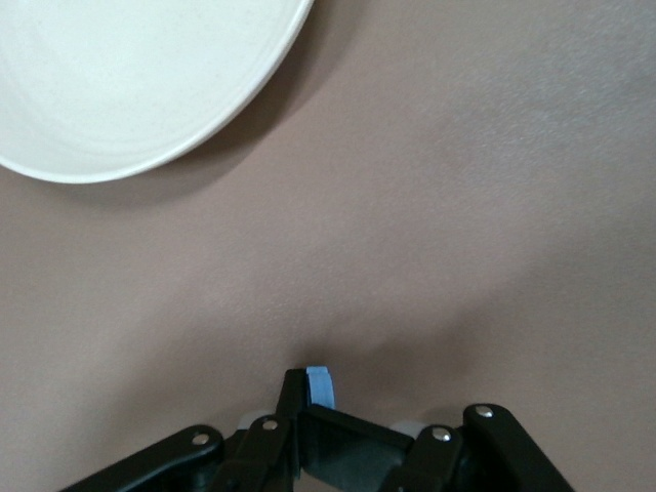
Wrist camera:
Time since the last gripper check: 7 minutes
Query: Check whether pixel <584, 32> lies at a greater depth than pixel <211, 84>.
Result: Nope.
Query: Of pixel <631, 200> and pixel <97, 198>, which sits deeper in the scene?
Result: Pixel <97, 198>.
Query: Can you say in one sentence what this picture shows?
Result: My black gripper is at the bottom of the view with a bit of light blue at it, above a plain brownish-grey surface with part of a white dish in the top left.
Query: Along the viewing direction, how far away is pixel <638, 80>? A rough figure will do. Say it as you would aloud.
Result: Thirteen centimetres.
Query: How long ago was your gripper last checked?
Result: It was last checked 7 minutes ago.
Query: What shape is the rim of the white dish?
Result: Round, as far as it shows
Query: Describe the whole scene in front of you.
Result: I see a smooth, plain brownish-grey surface with soft shadows across it. Part of a white, round-edged dish is in the top left corner, and my black gripper with silver screws comes in from the bottom. A small light blue piece shows at the gripper.
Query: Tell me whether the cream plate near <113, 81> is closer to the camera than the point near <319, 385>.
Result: Nope.
